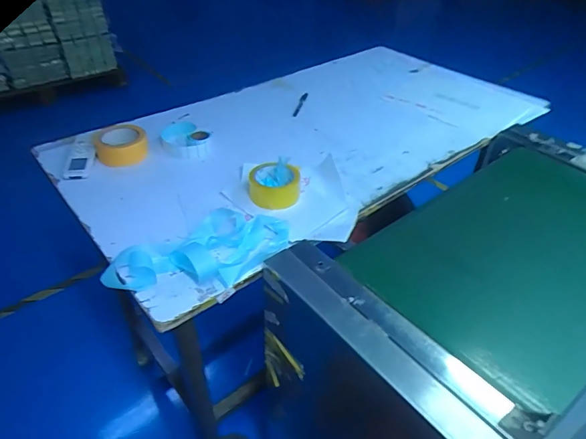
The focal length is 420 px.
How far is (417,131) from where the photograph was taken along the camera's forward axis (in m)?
1.041

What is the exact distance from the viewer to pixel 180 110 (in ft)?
3.769

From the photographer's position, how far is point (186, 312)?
2.032 feet

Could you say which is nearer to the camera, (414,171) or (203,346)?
(414,171)

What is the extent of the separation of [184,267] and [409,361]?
36.3 centimetres

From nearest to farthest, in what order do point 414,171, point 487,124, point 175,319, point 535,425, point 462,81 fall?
point 535,425 < point 175,319 < point 414,171 < point 487,124 < point 462,81

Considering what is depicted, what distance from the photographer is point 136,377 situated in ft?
5.049

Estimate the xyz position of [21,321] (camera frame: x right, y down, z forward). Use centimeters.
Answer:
(-101.5, 38.1, 158.4)

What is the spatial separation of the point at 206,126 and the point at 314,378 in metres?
0.673

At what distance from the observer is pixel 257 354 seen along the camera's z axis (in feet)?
5.126

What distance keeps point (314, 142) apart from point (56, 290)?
48.75 inches

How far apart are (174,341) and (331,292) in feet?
2.469

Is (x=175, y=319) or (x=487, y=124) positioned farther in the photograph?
(x=487, y=124)

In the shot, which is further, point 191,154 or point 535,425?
point 191,154

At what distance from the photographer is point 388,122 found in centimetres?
107.1

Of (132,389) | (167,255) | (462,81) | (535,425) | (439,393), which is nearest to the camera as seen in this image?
(535,425)

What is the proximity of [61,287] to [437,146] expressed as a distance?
4.888 ft

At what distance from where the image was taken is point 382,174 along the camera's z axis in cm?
93.1

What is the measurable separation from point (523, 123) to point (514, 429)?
0.904 metres

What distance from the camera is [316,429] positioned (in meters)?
1.020

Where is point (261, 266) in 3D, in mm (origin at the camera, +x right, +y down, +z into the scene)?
(-51, 75, 686)

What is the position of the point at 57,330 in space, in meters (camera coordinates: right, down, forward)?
(-0.880, 0.413, 1.583)

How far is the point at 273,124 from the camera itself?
1.157 m
